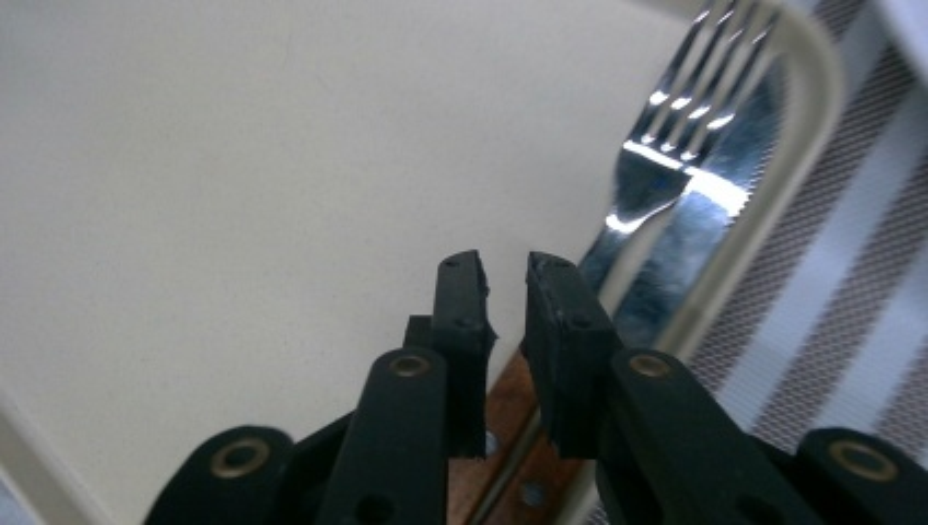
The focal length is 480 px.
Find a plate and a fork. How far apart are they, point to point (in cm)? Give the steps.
Plate: at (265, 152), depth ~ 18.0 cm
Fork: at (688, 114), depth ~ 14.3 cm
Gap in the image plane ~ 14.3 cm
Depth gap = 18.0 - 14.3 = 3.7 cm
Distance = sqrt(gap in the image plane**2 + depth gap**2) = sqrt(14.3**2 + 3.7**2) = 14.8 cm
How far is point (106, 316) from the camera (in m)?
0.184
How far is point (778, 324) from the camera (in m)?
0.129
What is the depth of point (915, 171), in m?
0.128
